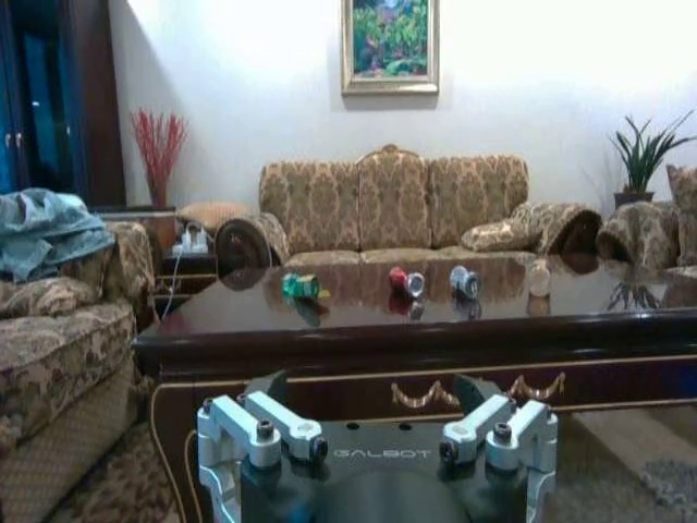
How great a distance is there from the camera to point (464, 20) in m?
2.869

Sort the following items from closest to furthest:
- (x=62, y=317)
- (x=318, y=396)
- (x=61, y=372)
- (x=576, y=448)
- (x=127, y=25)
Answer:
1. (x=318, y=396)
2. (x=61, y=372)
3. (x=62, y=317)
4. (x=576, y=448)
5. (x=127, y=25)

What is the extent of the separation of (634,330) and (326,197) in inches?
80.46

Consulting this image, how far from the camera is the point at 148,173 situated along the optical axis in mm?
2651

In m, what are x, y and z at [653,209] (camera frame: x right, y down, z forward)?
(1.578, -0.215, 1.834)

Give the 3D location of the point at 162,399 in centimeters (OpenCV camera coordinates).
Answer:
(-48.1, 25.6, 88.8)

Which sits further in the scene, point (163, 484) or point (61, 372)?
point (163, 484)

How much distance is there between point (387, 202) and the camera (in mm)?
2665

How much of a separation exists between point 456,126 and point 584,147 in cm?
112.5

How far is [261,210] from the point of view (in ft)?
8.629

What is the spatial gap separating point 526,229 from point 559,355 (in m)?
1.512

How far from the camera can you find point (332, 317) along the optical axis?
92.4 centimetres

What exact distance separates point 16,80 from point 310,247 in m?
2.123

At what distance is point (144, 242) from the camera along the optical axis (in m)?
1.575

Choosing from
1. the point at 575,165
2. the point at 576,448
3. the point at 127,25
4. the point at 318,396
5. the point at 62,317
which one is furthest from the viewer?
the point at 575,165

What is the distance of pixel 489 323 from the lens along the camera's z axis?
867 millimetres

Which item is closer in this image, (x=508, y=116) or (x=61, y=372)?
(x=61, y=372)

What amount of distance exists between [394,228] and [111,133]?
7.351ft

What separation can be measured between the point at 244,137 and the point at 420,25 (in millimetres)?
1589

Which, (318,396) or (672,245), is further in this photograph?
(672,245)

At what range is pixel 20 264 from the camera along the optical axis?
4.172 feet

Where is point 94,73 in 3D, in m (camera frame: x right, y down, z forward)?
(-1.870, -1.035, 2.534)

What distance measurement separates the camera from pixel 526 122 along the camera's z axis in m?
2.973
